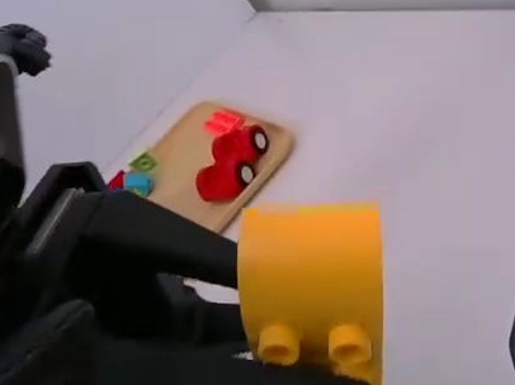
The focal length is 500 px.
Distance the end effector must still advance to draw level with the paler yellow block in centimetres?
1.7cm
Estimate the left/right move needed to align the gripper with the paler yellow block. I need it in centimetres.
0.2cm right
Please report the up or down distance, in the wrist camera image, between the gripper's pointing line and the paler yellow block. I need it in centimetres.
0.2cm up
